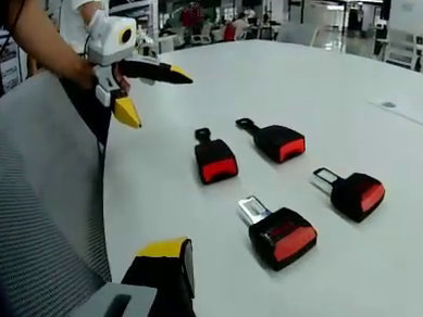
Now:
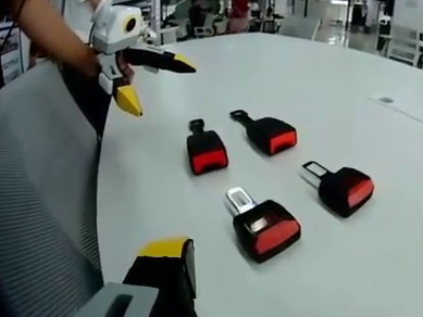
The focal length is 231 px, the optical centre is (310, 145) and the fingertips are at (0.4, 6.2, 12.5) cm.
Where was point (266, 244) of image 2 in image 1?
[284, 251]
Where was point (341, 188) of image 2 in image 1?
[354, 193]
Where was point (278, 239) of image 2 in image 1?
[296, 246]
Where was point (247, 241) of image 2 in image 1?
[264, 250]
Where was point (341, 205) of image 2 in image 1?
[354, 210]
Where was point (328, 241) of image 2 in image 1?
[344, 247]
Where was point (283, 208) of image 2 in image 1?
[299, 216]
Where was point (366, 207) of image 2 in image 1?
[378, 212]
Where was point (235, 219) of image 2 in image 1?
[251, 229]
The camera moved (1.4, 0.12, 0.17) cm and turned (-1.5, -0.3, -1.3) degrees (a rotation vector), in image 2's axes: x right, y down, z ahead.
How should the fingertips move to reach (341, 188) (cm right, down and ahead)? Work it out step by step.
Same point in image 1: (354, 193)
Lens distortion: small
With the camera's turn undone = (354, 193) rotated by (1.5, 0.3, 1.3) degrees = (354, 188)
Parallax in x = 354 - 341 = 13 px
Pixels from centre = 354 - 310 = 44 px
Depth = (focal length * move right - pixels from centre * move ahead) / parallax = (231 * 1.4 - 44 * 0.17) / 13 = (323.4 - 7.48) / 13 = 315.92 / 13 = 24.3 cm
Right of the camera ≈ 3.4 cm
Down from the camera ≈ 4.6 cm
Offset = (right, down, depth) - fingertips = (3.4, 4.6, 24.3) - (0.4, 6.2, 12.5) = (3.0, -1.6, 11.8) cm
Between the fingers? no
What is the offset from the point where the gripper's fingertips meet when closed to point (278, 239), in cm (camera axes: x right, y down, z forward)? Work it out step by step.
Same point in image 1: (296, 246)
Lens distortion: small
With the camera's turn undone = (296, 246) rotated by (1.5, 0.3, 1.3) degrees = (295, 239)
Parallax in x = 295 - 278 = 17 px
Pixels from centre = 295 - 310 = -15 px
Depth = (focal length * move right - pixels from centre * move ahead) / parallax = (231 * 1.4 - (-15) * 0.17) / 17 = (323.4 - (-2.55)) / 17 = 325.95 / 17 = 19.2 cm
Right of the camera ≈ -2.8 cm
Down from the camera ≈ 8.3 cm
Offset = (right, down, depth) - fingertips = (-2.8, 8.3, 19.2) - (0.4, 6.2, 12.5) = (-3.2, 2.1, 6.7) cm
Between the fingers? no
